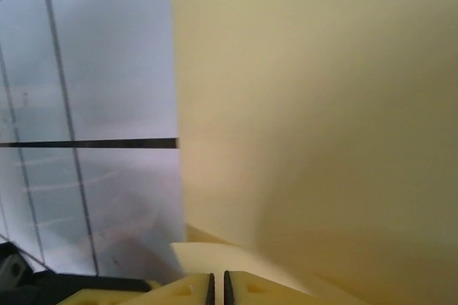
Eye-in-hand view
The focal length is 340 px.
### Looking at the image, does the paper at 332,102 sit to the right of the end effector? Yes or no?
yes

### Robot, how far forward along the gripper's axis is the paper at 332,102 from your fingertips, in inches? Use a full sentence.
The approach depth from the fingertips to the paper at 332,102 is about 0.4 inches.

